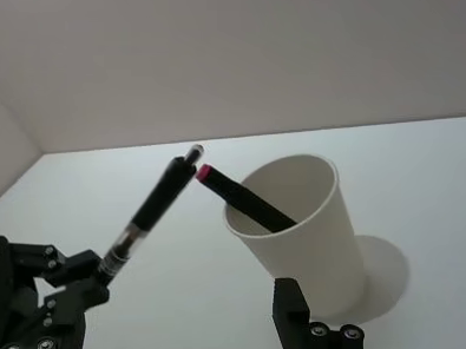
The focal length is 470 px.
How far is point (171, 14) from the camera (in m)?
0.57
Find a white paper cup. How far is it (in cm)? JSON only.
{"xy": [315, 252], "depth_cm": 32.0}
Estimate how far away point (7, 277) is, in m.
0.28
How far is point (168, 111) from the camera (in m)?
0.71
